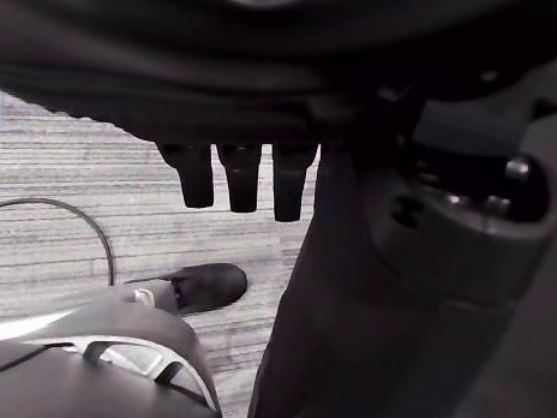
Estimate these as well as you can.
Going straight from the surface at 73,15 to the surface at 23,169 covers 57.6cm.
Going straight from the surface at 334,257 to the surface at 55,169 covers 57.5cm.
Going straight from the surface at 273,107 to the surface at 234,261 covers 54.1cm.
Relative to the camera, the surface at 48,354 sits at a depth of 6.2cm.
The surface at 273,107 is at a depth of 6.1cm.
The z-distance from the camera to the surface at 73,15 is 5.0cm.
